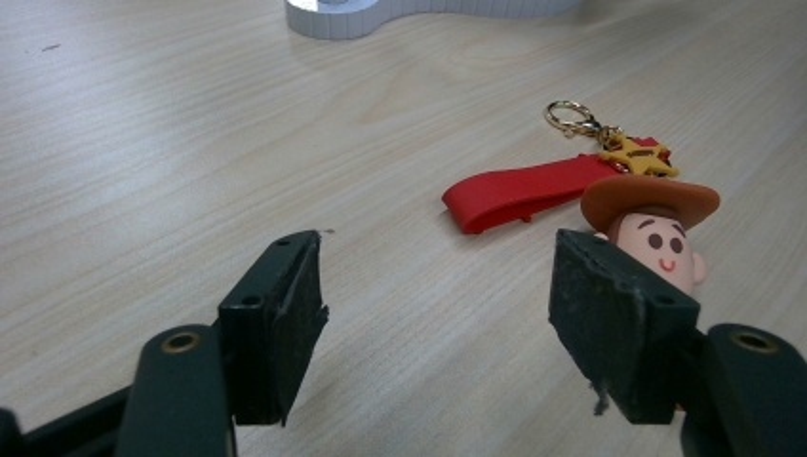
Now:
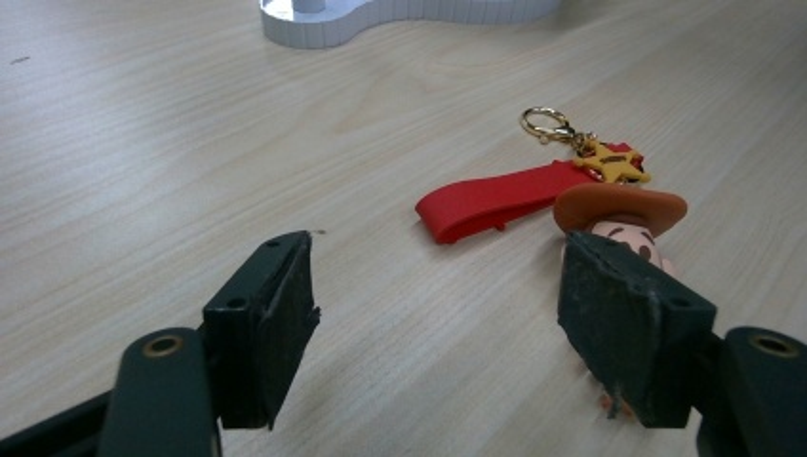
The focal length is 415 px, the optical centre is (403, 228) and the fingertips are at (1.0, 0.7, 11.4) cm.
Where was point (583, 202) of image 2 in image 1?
[612, 194]
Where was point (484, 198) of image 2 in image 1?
[510, 190]
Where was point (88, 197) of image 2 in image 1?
[119, 181]
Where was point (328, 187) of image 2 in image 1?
[354, 176]
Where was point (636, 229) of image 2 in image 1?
[667, 221]
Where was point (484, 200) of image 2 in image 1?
[510, 192]
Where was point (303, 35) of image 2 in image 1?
[327, 26]
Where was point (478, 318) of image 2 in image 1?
[505, 308]
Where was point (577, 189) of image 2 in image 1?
[605, 182]
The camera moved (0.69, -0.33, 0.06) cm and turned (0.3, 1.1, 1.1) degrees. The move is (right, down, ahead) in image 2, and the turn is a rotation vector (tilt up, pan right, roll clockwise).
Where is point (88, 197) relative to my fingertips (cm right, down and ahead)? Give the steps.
In image 1: (119, 181)
Lens distortion: small
Without the rotation = (119, 181) rotated by (-0.3, -1.1, -1.1) degrees = (106, 188)
Disparity in x = 106 - 88 = 18 px
Pixels from centre = 106 - 403 = -297 px
Depth = (focal length * move right - pixels from centre * move ahead) / disparity = (415 * 0.69 - (-297) * 0.06) / 18 = (286.35 - (-17.82)) / 18 = 304.17 / 18 = 16.9 cm
Right of the camera: about -13.0 cm
Down from the camera: about -1.3 cm
Offset = (right, down, depth) - fingertips = (-13.0, -1.3, 16.9) - (1.0, 0.7, 11.4) = (-14.0, -2.0, 5.5) cm
Between the fingers? no
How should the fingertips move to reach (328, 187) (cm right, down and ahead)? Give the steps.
In image 1: (354, 176)
Lens distortion: small
Without the rotation = (354, 176) rotated by (-0.3, -1.1, -1.1) degrees = (345, 179)
Disparity in x = 345 - 328 = 17 px
Pixels from centre = 345 - 403 = -58 px
Depth = (focal length * move right - pixels from centre * move ahead) / disparity = (415 * 0.69 - (-58) * 0.06) / 17 = (286.35 - (-3.48)) / 17 = 289.83 / 17 = 17.0 cm
Right of the camera = (x - centre x) * depth / focal length = (328 - 403) * 17.0 / 415 = -3.1 cm
Down from the camera = (y - centre y) * depth / focal length = (187 - 228) * 17.0 / 415 = -1.7 cm
Offset = (right, down, depth) - fingertips = (-3.1, -1.7, 17.0) - (1.0, 0.7, 11.4) = (-4.1, -2.4, 5.6) cm
Between the fingers? no
